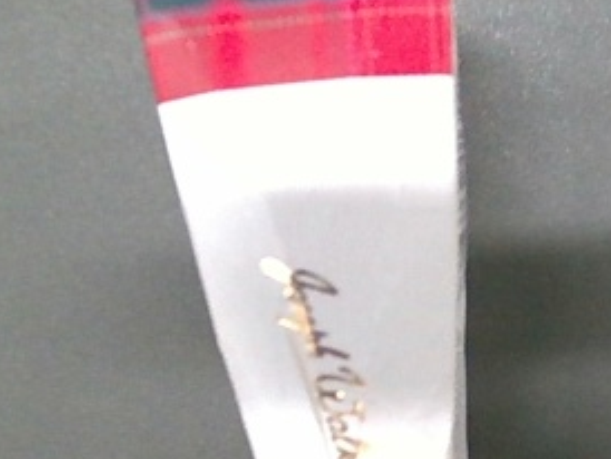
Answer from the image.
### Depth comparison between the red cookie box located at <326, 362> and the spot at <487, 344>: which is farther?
That would be the spot at <487, 344>.

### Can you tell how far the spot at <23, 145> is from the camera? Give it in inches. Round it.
I'd estimate 9 inches.

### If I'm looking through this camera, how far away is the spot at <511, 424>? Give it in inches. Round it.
It's about 9 inches away.

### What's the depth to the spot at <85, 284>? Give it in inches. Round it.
Roughly 9 inches.

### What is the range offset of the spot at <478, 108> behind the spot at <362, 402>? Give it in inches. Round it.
Roughly 4 inches farther from the camera.

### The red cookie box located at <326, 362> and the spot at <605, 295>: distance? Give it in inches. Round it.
They're about 5 inches apart.

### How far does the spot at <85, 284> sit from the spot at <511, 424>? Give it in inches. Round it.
Close to 5 inches.

